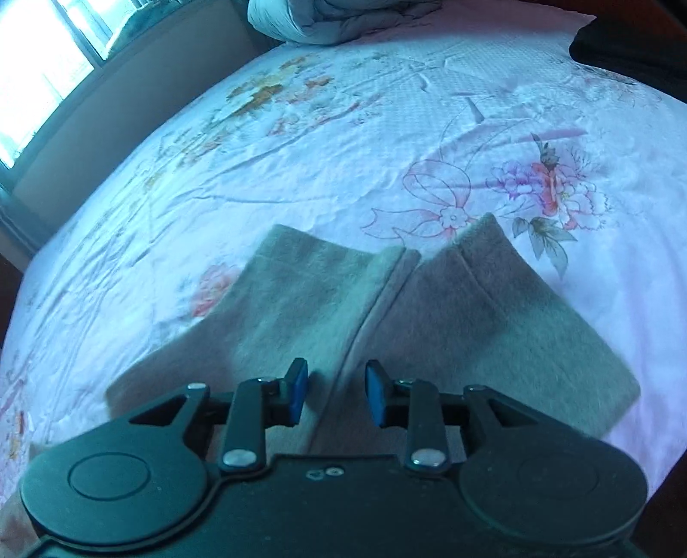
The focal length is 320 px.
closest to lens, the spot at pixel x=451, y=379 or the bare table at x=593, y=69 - Not visible
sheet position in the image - x=300, y=150
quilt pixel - x=326, y=16
